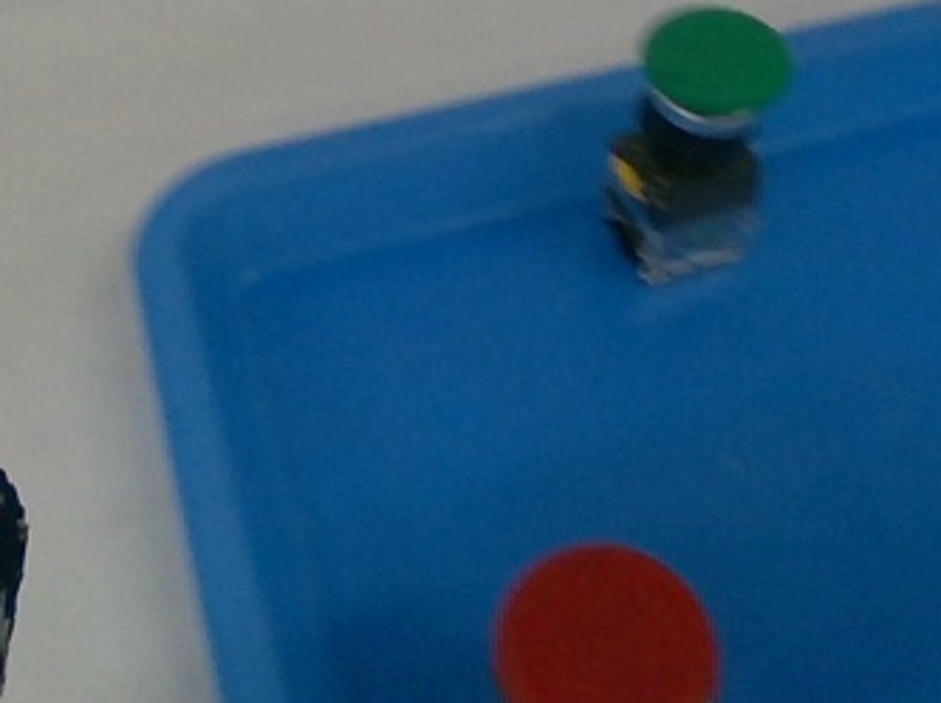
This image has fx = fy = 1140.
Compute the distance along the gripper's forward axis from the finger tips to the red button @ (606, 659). Something like 0.056 m.
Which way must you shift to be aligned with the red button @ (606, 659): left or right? Right!
